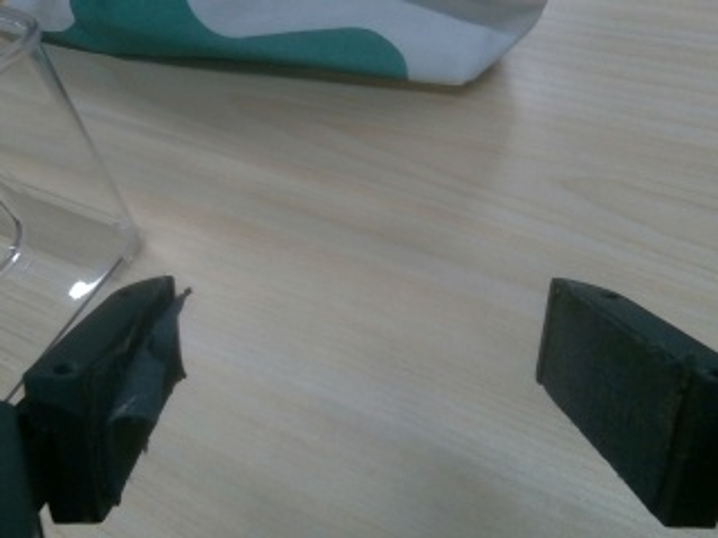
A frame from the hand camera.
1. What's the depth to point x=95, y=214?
Point x=95, y=214 lies at roughly 18 centimetres from the camera.
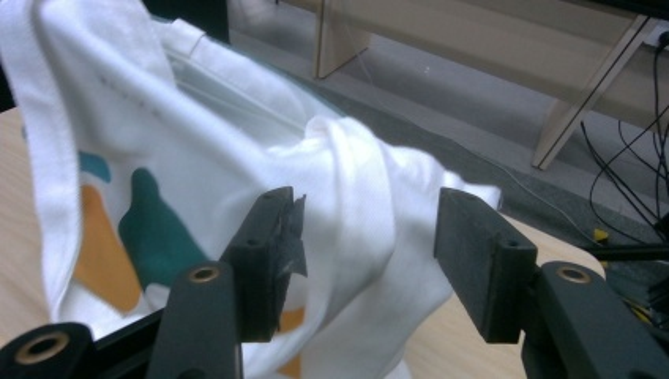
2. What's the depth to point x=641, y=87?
Point x=641, y=87 lies at roughly 116 centimetres from the camera.
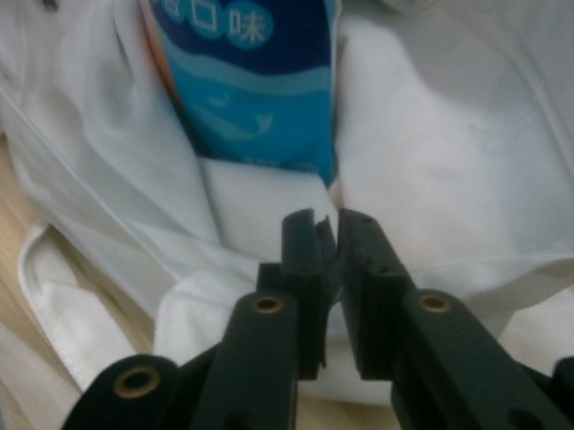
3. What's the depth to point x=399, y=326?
Point x=399, y=326 lies at roughly 7 centimetres from the camera.
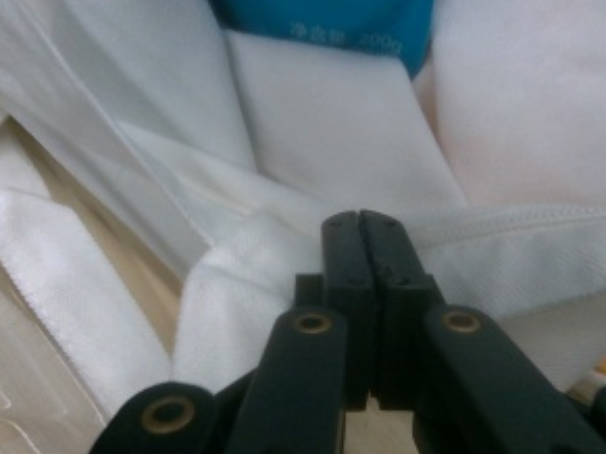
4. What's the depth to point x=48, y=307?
Point x=48, y=307 lies at roughly 13 centimetres from the camera.
